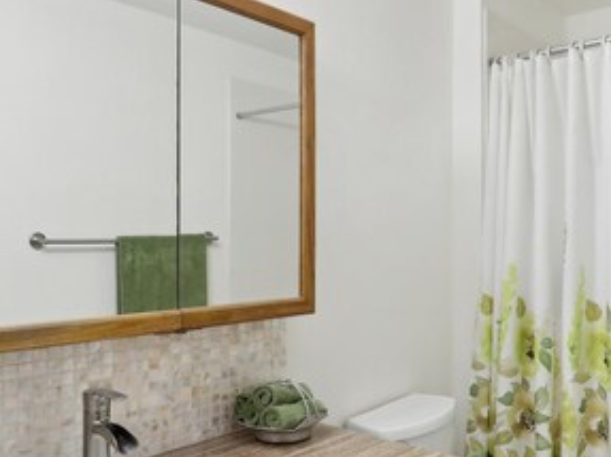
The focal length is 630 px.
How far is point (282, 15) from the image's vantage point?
1.74 metres

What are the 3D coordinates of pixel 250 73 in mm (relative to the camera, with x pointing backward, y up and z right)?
(-1696, 405, -136)

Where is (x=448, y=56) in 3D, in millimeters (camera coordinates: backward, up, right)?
(-2543, 698, 587)

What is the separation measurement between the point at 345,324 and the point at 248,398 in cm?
49

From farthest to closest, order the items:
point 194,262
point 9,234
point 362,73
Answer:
1. point 362,73
2. point 194,262
3. point 9,234

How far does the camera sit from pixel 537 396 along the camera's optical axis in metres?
2.22

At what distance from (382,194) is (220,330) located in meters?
0.81

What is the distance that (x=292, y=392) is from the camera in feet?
5.51

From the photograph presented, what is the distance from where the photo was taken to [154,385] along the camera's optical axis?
61.3 inches

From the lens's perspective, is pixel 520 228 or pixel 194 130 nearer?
pixel 194 130

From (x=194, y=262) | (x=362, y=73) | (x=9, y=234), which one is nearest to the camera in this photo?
(x=9, y=234)

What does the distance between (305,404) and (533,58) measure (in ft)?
5.13

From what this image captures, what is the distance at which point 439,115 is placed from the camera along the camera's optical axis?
2499 mm

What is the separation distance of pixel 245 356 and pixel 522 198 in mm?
1216

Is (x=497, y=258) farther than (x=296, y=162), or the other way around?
(x=497, y=258)

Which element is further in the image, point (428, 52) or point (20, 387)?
point (428, 52)

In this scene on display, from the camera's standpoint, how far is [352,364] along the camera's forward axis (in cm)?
208

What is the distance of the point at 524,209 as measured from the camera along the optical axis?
231 cm

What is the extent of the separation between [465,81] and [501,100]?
0.19 meters

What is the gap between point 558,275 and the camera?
2.25 m

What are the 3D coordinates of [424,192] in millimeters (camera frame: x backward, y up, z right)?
(-2416, 139, 468)

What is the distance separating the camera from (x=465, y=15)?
253 centimetres

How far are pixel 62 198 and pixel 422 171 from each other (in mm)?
1427
